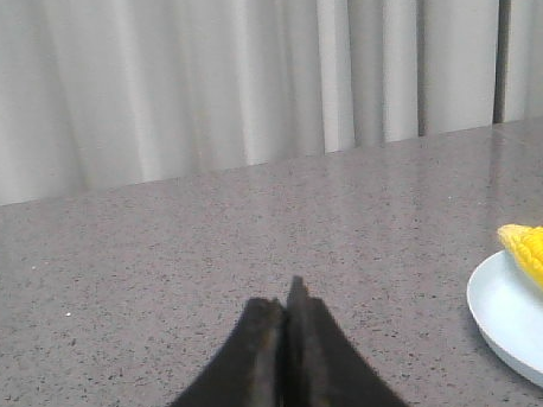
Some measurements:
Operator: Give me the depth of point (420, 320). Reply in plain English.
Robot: Point (420, 320) lies at roughly 41.3 cm from the camera.
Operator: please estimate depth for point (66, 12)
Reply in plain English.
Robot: From the viewpoint of this photo, point (66, 12) is 67.1 cm away.
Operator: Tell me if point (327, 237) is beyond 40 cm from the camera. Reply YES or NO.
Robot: YES
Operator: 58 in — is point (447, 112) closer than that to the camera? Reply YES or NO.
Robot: YES
